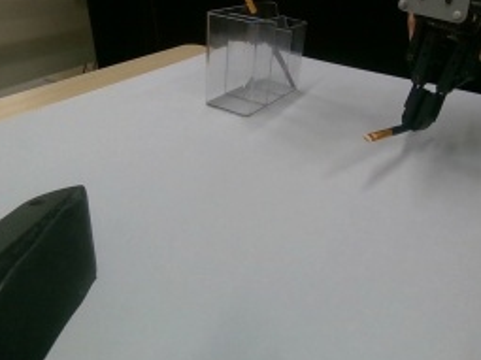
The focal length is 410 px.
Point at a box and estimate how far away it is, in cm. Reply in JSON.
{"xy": [255, 61], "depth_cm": 42.2}
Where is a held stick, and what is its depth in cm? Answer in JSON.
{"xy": [383, 134], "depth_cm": 38.8}
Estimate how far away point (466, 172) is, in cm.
38.0
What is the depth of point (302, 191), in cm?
33.1
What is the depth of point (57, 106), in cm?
43.6
